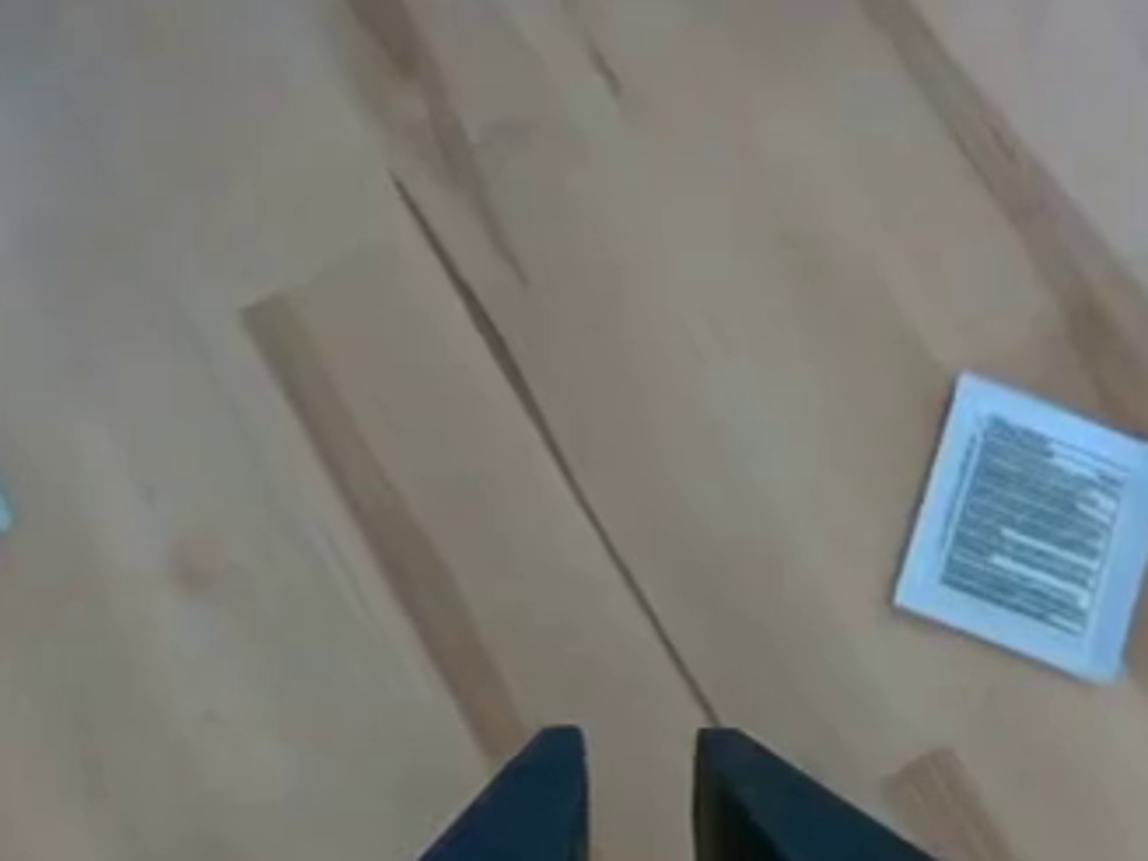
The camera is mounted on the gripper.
**Question:** Any idea how wide the packet at pixel column 1037, row 526 is in centimetres?
**Answer:** 5.2

**Question:** Give me the range from the camera to the packet at pixel column 1037, row 526. Report lengths in centimetres.
**Answer:** 24.8

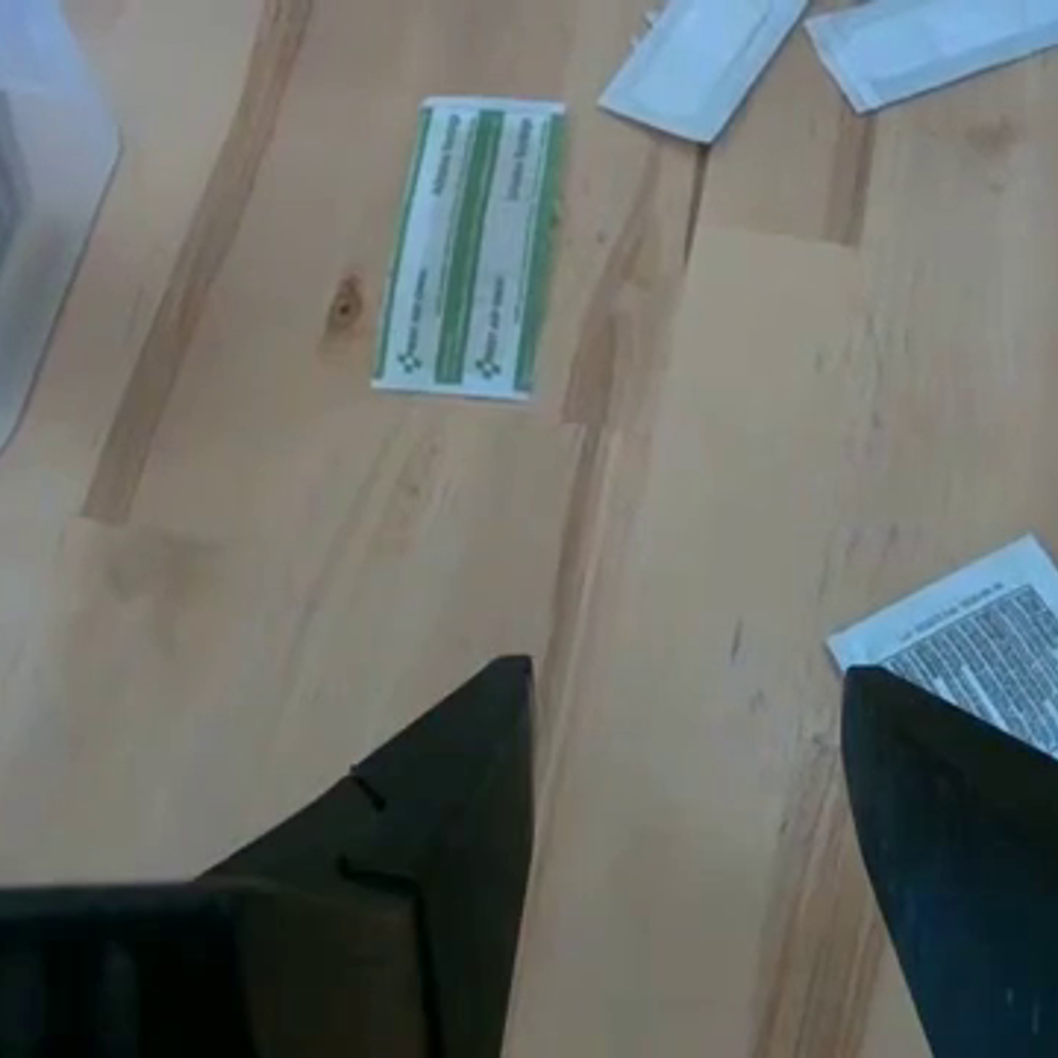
**Question:** Any idea how wide the green-striped strip at pixel column 474, row 201 is in centimetres?
**Answer:** 4.1

**Question:** Give me the range from the camera to the green-striped strip at pixel column 474, row 201. Report lengths in centimetres.
**Answer:** 25.2

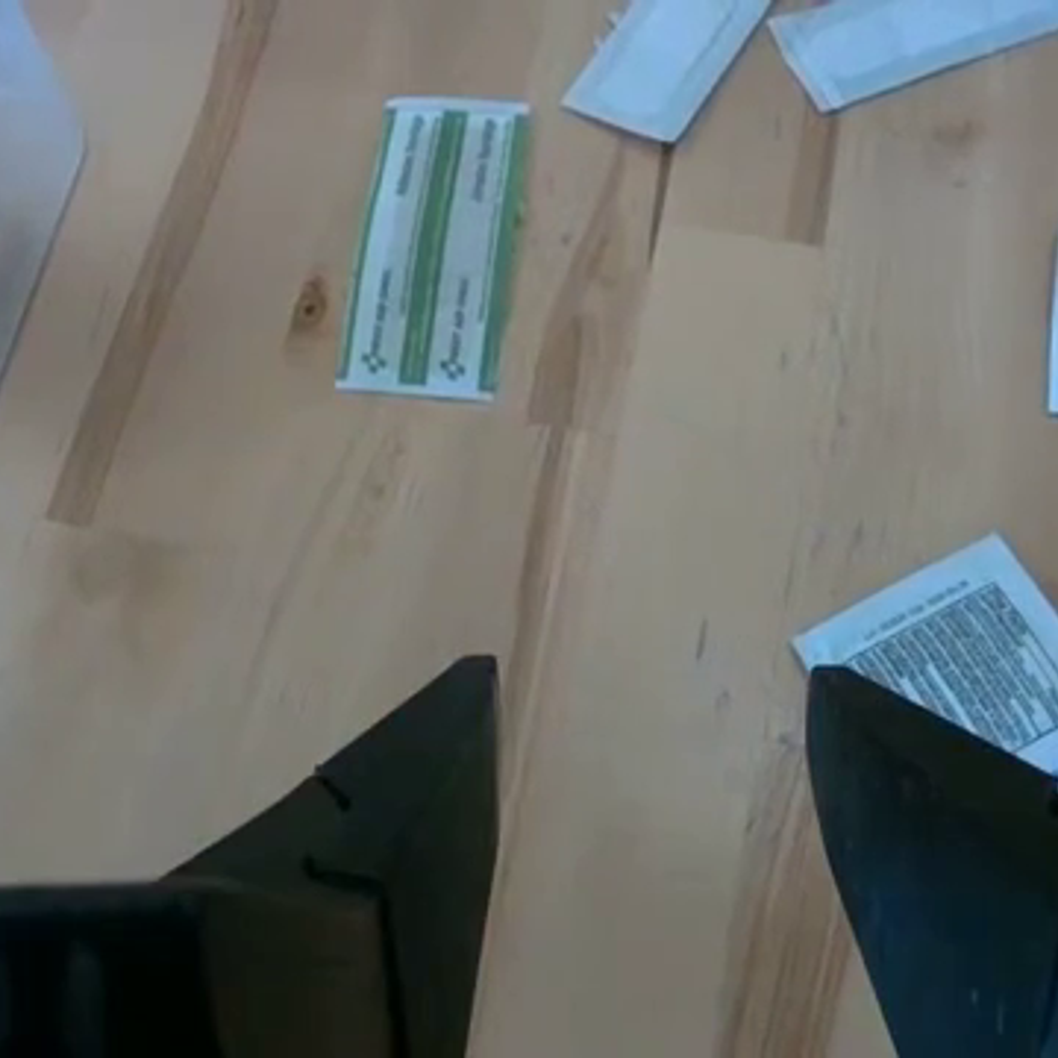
**Question:** Any idea how wide the greenish strip at pixel column 436, row 207 is in centimetres?
**Answer:** 4.1

**Question:** Give me the range from the camera to the greenish strip at pixel column 436, row 207. Report lengths in centimetres.
**Answer:** 25.2

